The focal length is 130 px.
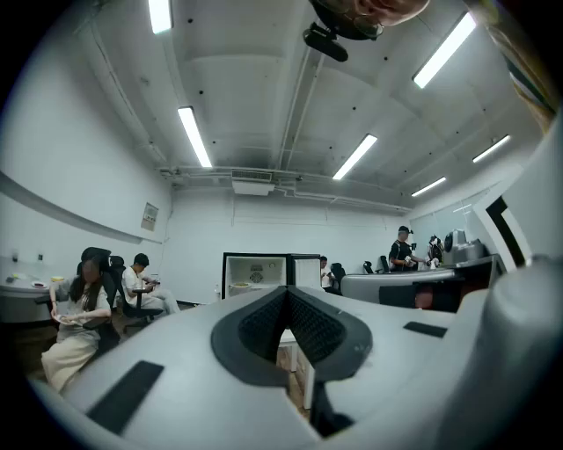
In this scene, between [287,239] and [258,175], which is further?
[287,239]

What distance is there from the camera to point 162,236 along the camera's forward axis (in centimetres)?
253.7

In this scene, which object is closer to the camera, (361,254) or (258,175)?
(258,175)

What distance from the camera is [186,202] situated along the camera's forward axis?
2.98m

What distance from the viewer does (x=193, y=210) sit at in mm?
2970

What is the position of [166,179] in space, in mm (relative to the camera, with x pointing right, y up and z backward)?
(-2873, 1083, -2571)

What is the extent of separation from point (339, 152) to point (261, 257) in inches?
120.75

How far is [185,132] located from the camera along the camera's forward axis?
178.0 centimetres

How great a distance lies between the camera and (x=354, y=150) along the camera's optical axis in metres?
1.88

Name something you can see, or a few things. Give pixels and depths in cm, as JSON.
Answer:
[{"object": "fridge", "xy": [256, 274], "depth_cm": 93.0}]

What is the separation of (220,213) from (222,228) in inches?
16.05

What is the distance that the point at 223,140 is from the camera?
2.23 m

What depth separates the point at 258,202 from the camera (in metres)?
3.33

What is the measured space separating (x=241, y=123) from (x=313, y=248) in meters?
3.10

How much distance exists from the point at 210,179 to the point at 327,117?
3085mm

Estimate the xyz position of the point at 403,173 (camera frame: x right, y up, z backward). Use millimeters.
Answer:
(3813, 1585, -3202)

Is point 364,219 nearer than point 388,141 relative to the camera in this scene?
No

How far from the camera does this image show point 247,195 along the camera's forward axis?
333.3 cm
